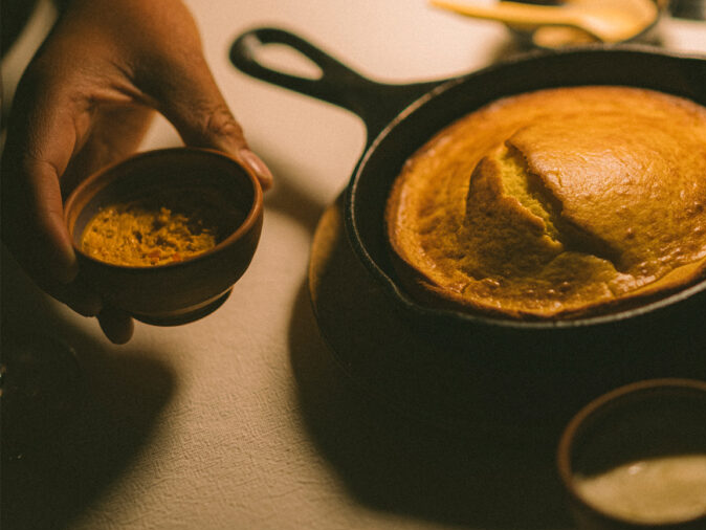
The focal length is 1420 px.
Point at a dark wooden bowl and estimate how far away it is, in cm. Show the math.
Position in the image: (183, 275)
Edges: (102, 294), (245, 168)
Size in the image = sqrt((245 - 102)^2 + (294 - 168)^2) = 191 px
Real size: about 8.1 cm
Distance from the camera = focal length * real size / size in the image = 1420 * 8.1 / 191 = 60.2 cm
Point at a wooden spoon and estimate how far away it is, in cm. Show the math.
Position in the image: (581, 14)
Edges: (429, 1), (657, 14)
Size in the image = sqrt((657 - 429)^2 + (14 - 1)^2) = 228 px
Real size: about 12.3 cm
Distance from the camera = focal length * real size / size in the image = 1420 * 12.3 / 228 = 76.6 cm
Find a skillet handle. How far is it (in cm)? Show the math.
Position in the image: (328, 79)
Edges: (234, 43), (403, 107)
Size in the image = sqrt((403 - 234)^2 + (107 - 43)^2) = 181 px
Real size: about 8.8 cm
Distance from the camera = focal length * real size / size in the image = 1420 * 8.8 / 181 = 69.0 cm
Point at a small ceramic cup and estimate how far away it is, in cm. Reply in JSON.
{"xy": [665, 470], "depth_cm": 50.1}
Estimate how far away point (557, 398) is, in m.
0.548
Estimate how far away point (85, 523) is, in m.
0.585
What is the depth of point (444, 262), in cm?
61.2
